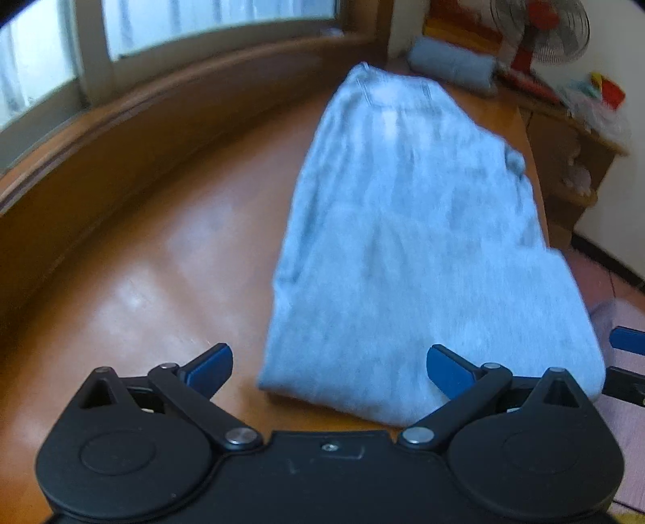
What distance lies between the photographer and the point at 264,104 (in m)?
0.38

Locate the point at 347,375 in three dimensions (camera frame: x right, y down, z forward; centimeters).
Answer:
(1.0, 4.8, 15.4)

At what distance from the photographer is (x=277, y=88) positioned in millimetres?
381

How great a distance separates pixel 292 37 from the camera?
0.45 m

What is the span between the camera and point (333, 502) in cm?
4.3

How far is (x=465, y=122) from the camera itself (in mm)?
339

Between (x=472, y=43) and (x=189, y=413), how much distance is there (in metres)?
1.39

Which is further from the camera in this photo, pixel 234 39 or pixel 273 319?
pixel 234 39

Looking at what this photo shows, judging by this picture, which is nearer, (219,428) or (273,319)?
(219,428)

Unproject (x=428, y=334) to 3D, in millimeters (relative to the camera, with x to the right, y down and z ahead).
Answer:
(59, 30, 173)

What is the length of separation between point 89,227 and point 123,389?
9.36 inches

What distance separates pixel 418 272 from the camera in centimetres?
20.1

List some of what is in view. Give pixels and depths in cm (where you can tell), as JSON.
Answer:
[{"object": "rolled grey cloth", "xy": [451, 67], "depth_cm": 54.1}, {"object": "fan", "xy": [544, 30]}]

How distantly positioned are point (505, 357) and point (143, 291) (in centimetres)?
25.0

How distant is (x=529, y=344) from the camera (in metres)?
0.17

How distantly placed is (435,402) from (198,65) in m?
0.44

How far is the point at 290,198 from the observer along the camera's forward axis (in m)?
0.26

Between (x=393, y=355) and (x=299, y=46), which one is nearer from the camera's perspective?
(x=393, y=355)
